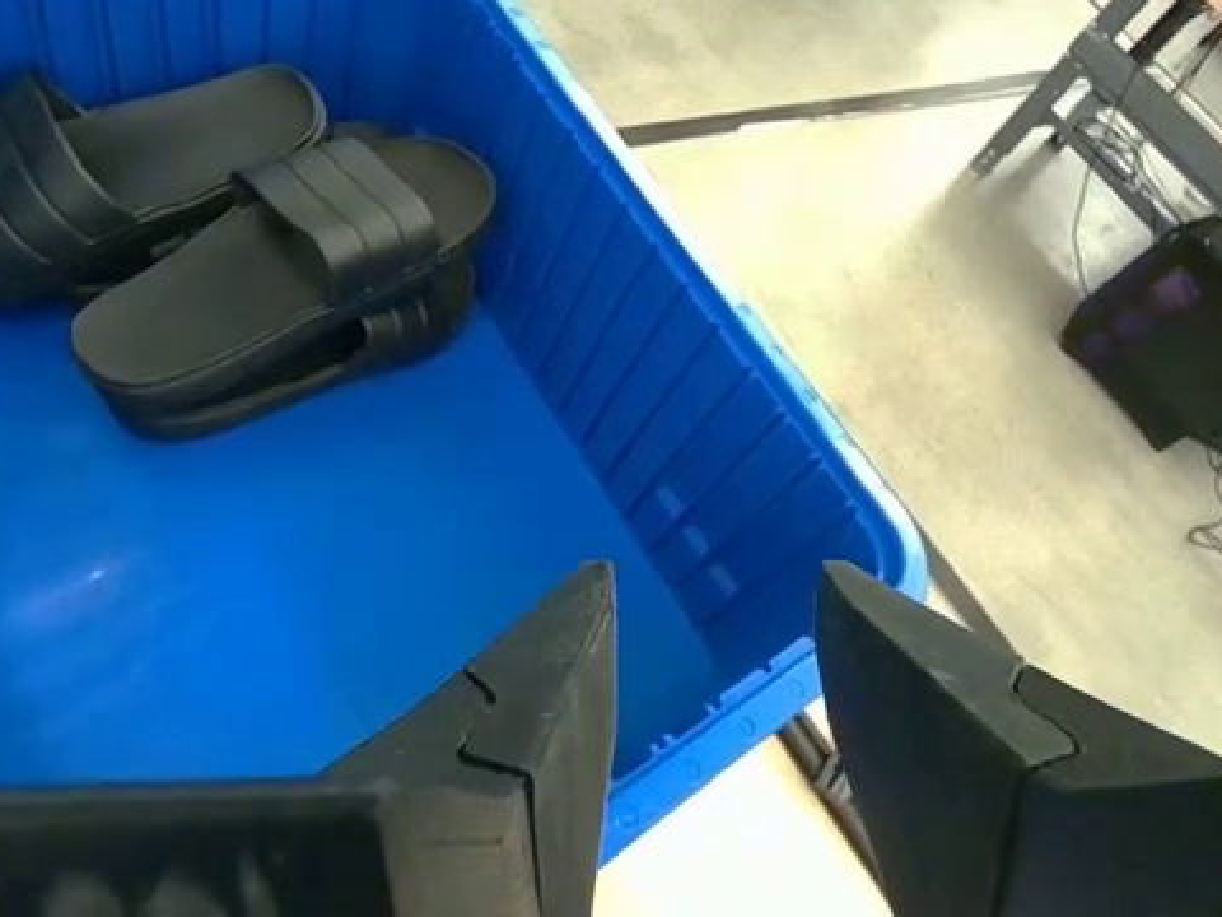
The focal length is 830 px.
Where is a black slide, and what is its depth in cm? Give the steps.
Location: (339, 245)
Opposite edges: (76, 325), (491, 211)
Span in pixels = √((491 − 76)² + (325 − 211)²) = 430 px
Real span ≈ 24.7 cm
Distance = focal length × real span / span in pixels = 830 × 24.7 / 430 = 47.7 cm
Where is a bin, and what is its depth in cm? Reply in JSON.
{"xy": [146, 612], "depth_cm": 45.9}
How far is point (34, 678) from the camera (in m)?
0.42
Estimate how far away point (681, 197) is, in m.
2.28
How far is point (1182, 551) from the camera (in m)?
2.31
